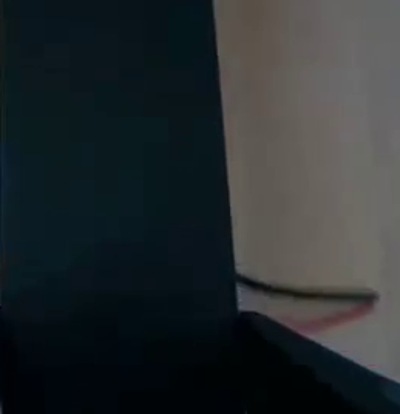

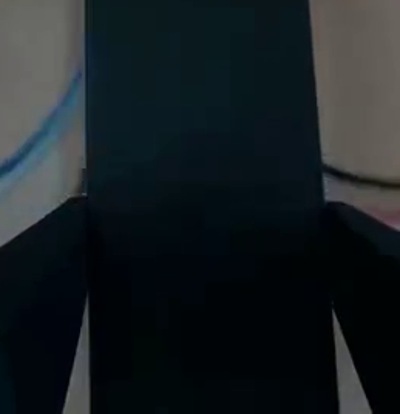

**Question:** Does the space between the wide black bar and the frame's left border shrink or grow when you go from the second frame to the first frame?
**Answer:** Shrink.

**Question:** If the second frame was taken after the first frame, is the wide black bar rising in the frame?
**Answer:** Yes.

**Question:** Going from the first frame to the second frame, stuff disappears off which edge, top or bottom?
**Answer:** Top.

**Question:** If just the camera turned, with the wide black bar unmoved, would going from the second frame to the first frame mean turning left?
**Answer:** No.

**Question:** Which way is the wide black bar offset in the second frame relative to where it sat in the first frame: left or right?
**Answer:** Right.

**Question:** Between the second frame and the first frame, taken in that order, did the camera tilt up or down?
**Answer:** Up.

